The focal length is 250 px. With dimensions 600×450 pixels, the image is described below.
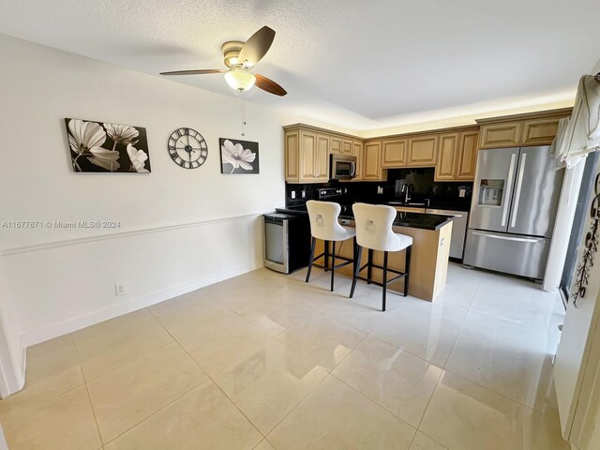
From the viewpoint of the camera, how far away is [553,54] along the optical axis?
2047mm

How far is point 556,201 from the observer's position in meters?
3.01

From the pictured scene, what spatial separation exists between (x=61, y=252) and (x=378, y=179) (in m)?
4.82

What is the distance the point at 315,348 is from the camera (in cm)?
204

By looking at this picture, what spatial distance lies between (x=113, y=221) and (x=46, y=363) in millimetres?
1206

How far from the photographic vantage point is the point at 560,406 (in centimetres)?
144

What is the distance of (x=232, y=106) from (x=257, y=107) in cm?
40

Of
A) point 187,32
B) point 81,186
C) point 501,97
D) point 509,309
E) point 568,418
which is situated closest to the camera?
point 568,418

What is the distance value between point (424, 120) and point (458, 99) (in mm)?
1258

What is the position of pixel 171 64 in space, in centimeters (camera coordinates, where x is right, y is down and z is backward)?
(-118, -147, -226)

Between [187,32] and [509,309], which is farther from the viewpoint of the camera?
[509,309]

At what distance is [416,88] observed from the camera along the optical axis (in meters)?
2.83

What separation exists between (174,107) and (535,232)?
4625mm

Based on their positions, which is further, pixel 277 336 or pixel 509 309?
pixel 509 309

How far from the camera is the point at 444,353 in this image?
1.97 metres

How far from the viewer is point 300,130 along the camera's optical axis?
146 inches

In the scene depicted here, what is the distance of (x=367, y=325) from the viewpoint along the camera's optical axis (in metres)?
2.34

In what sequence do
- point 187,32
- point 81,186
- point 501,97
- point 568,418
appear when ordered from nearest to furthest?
point 568,418 → point 187,32 → point 81,186 → point 501,97

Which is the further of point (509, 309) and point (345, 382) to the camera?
point (509, 309)

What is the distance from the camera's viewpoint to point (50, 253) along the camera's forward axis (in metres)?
2.10

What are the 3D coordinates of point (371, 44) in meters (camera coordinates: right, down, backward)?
(0.55, -1.39, -1.91)

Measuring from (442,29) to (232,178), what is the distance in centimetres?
256

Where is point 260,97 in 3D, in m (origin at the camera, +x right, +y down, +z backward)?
(-0.51, -1.64, -3.16)
